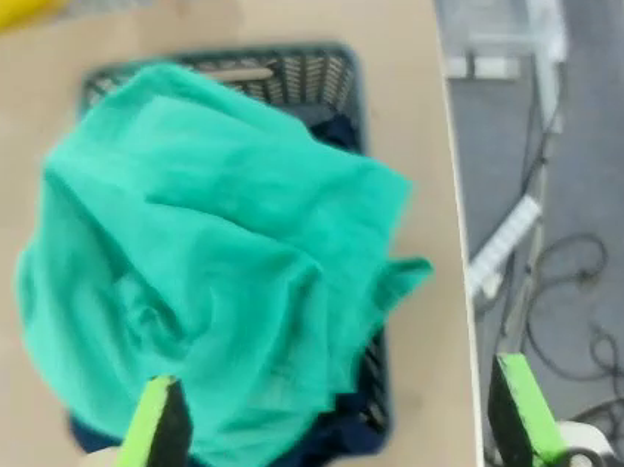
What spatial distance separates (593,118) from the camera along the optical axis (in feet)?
4.58

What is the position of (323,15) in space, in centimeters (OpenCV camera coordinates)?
(0.8, -21.8, 51.0)

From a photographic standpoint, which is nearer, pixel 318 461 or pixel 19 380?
pixel 318 461

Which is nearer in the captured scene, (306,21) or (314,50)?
(314,50)

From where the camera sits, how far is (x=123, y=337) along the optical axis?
0.30m

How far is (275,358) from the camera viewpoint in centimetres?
27.1

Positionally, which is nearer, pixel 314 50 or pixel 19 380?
pixel 314 50

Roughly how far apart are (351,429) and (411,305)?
17.4 centimetres

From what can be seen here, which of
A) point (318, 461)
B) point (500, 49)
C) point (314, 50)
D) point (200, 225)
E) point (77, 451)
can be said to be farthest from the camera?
point (500, 49)

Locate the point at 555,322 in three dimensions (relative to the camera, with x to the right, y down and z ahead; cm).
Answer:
(66.7, 24.7, 136.7)

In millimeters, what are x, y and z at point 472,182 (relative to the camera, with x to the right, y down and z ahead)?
(425, -137, 1388)

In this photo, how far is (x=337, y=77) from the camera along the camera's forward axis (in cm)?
42.9

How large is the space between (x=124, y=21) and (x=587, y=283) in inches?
52.98

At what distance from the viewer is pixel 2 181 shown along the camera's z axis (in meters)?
0.50

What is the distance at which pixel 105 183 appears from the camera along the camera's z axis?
0.26m

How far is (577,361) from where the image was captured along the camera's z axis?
4.462ft

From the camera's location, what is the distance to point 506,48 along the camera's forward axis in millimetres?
1333

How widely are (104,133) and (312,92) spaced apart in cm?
22.4

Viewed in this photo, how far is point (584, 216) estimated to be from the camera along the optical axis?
1383 millimetres

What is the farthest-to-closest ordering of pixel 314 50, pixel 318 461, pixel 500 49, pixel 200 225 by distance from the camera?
pixel 500 49
pixel 314 50
pixel 318 461
pixel 200 225

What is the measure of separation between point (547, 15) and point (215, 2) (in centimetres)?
116.0

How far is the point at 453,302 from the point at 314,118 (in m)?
0.22

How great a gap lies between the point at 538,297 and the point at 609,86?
681 millimetres
